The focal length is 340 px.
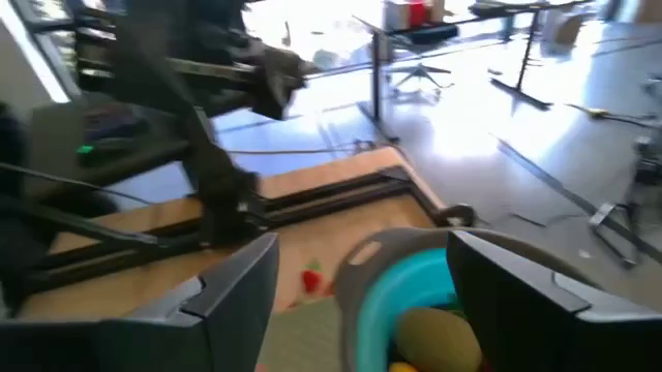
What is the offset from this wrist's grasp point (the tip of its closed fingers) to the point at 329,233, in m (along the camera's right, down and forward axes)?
(-0.026, 0.071, 0.526)

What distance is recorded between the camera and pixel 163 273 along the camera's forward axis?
1.919 feet

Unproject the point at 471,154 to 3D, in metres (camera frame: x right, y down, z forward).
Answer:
(0.929, -0.219, 2.322)

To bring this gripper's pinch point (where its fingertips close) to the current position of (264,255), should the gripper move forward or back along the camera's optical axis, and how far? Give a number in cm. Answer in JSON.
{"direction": "back", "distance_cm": 2.2}

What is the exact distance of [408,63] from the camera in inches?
139.25

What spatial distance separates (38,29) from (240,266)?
3.868m

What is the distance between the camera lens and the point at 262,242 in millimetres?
95

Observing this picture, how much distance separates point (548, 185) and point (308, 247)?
1.904 metres

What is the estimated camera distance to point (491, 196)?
194.7cm

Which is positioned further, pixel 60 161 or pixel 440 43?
pixel 440 43

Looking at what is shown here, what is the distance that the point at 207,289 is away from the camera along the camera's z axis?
6.6 centimetres

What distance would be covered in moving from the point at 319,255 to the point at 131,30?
44.6 centimetres

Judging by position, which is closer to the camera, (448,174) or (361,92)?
(448,174)

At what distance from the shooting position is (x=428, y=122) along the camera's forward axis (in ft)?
8.993

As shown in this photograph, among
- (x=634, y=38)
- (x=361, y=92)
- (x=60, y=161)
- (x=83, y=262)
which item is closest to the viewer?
(x=83, y=262)

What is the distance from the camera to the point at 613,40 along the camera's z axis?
3809 mm

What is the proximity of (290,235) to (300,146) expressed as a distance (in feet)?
6.539

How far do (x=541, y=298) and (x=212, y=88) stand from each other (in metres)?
0.300

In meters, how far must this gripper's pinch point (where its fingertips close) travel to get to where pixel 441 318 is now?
0.190

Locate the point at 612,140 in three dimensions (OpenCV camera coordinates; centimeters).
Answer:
(190.7, -31.8, 229.1)

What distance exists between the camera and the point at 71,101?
1067 millimetres

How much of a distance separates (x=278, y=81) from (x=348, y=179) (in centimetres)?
47.4

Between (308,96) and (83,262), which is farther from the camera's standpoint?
(308,96)

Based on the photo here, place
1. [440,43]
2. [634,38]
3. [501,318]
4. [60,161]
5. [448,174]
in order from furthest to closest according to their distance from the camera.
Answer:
[634,38]
[440,43]
[448,174]
[60,161]
[501,318]

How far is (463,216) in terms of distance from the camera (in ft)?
1.983

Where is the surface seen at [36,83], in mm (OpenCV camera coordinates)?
(-2397, -818, 2632)

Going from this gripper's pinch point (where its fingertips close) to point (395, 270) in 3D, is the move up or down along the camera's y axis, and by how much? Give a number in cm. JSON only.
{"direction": "down", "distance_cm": 5.4}
